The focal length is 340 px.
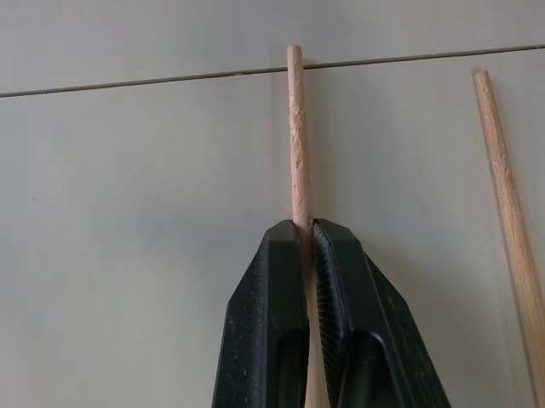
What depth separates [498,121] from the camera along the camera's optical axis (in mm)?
117

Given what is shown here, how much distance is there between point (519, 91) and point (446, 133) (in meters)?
0.03

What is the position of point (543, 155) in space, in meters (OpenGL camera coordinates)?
(0.093, 0.018, -0.113)

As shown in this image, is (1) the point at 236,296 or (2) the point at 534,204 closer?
(1) the point at 236,296

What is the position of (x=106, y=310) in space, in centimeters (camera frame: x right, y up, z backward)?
(-4.9, -3.1, -10.0)

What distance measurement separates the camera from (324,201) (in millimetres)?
107

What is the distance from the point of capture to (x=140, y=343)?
0.322 ft

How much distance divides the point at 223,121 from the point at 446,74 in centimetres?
8.3

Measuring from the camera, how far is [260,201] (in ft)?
0.35

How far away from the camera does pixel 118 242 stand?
104 millimetres

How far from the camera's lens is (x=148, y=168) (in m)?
0.11

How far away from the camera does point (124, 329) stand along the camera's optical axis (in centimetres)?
9.9

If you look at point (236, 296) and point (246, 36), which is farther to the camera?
point (246, 36)

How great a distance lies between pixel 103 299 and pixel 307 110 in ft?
0.29

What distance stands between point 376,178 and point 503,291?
0.05m

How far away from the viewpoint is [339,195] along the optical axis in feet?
0.35

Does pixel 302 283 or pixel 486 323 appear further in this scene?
pixel 486 323

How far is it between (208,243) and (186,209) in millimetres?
13

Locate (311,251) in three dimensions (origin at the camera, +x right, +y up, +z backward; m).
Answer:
(0.011, -0.012, -0.094)

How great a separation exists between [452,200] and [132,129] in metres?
0.11

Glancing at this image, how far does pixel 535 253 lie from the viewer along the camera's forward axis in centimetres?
10.6
